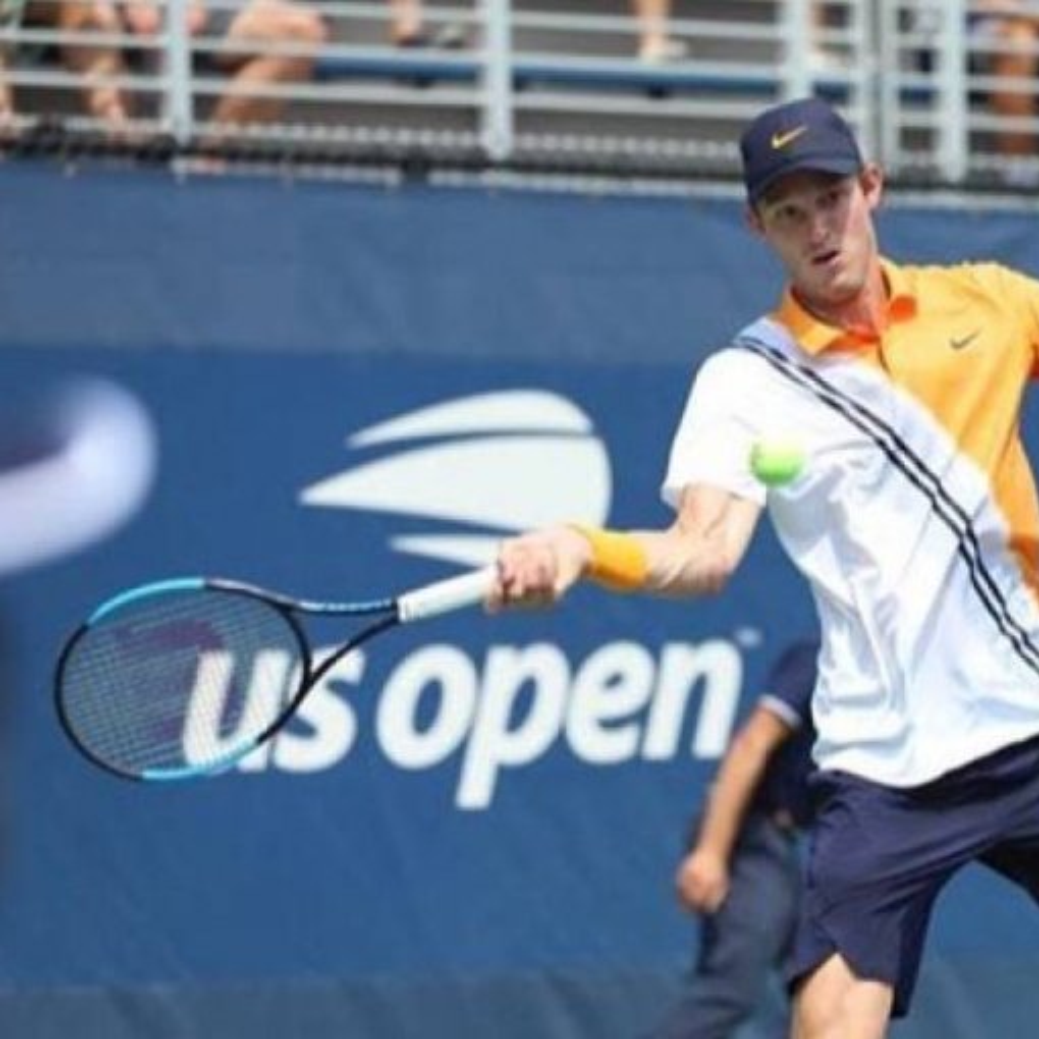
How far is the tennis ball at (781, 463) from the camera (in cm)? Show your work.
Edge pixels: (749, 461), (807, 461)
Physical size ≈ 9.9 cm
Apparent size = 807 − 749 = 58 px
Focal length ≈ 7530 px
Distance from the camera = focal length × physical size / apparent size = 7530 × 9.9 / 58 = 1285.3 cm
